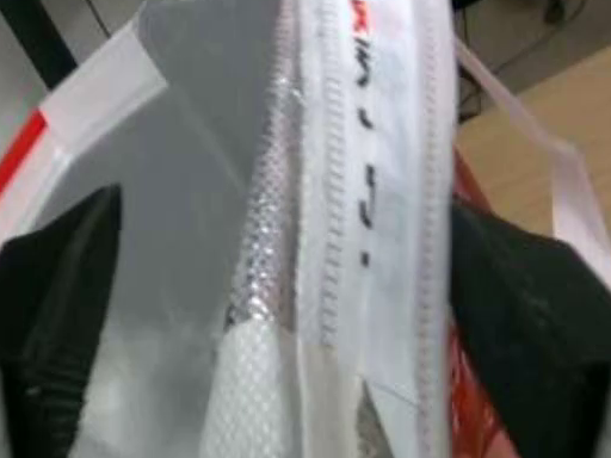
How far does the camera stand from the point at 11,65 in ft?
2.737

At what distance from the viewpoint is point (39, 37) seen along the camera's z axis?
30.97 inches

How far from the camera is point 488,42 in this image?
2291mm

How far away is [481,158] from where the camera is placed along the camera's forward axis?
585 mm

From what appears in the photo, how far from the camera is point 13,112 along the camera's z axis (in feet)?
2.698
